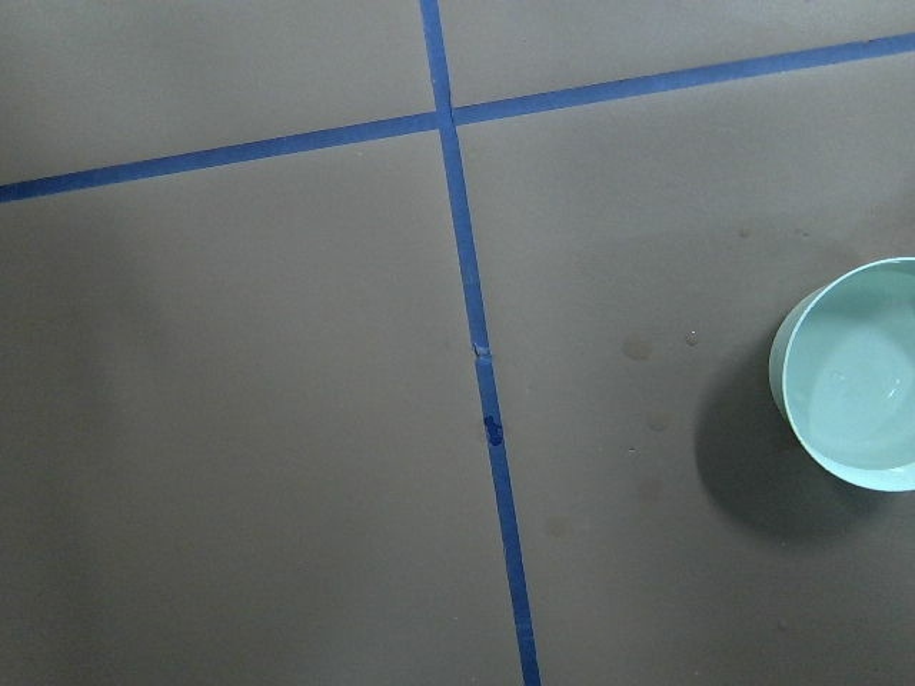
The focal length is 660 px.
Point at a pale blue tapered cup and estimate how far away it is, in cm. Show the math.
Position in the image: (844, 349)
Opposite edges: (842, 277), (842, 478)
Size in pixels = 478 − 277 = 201 px
Real size ≈ 10.8 cm
Depth = focal length × real size ÷ size in pixels = 660 × 10.8 ÷ 201 = 35.5 cm
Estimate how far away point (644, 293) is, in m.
0.374
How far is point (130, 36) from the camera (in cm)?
37.1
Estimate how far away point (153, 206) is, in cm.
37.9
